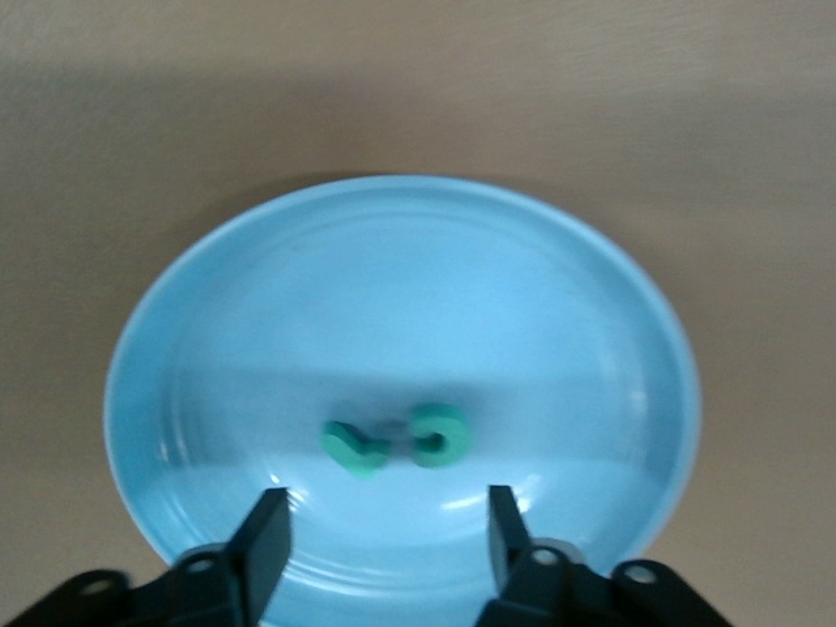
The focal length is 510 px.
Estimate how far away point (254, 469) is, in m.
0.20
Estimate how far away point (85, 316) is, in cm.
17.1
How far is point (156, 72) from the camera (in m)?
0.14
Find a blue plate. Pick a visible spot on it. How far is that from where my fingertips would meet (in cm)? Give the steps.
Where the fingertips would meet: pixel (390, 510), depth: about 16.4 cm
Blue plate: pixel (392, 261), depth: about 16.5 cm
Ahead = object depth - fingertip depth = 16.5 - 16.4 = 0.1 cm
Right of the fingertips: about 0.1 cm
Down from the fingertips: about -8.1 cm
Distance = sqrt(ahead^2 + right^2 + down^2) = sqrt(0.1^2 + 0.1^2 + (-8.1)^2) = 8.1 cm
